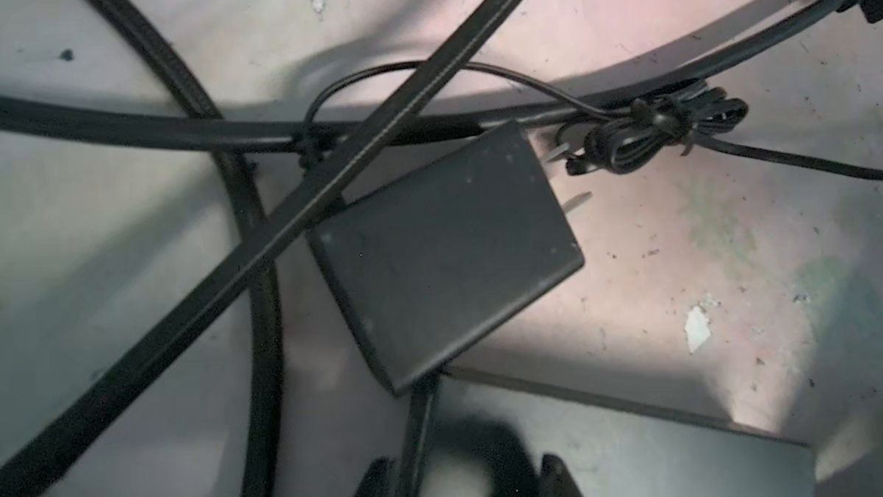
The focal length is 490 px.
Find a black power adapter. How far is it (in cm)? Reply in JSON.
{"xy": [435, 256], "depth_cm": 10.0}
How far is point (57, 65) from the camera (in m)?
0.10
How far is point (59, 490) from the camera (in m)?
0.09
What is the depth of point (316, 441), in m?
0.11
